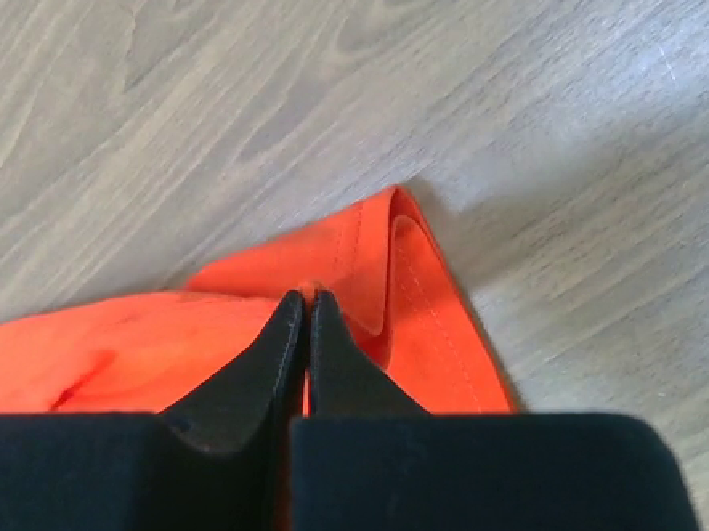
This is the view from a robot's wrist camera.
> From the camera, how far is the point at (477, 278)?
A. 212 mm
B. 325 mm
A.
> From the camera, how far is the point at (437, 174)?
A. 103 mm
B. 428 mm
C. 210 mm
C.
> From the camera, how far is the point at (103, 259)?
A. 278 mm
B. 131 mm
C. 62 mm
A.
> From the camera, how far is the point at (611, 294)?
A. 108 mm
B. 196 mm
B.
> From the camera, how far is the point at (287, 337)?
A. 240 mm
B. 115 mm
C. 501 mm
B.
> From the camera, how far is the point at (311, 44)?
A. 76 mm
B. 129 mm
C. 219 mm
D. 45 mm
C.
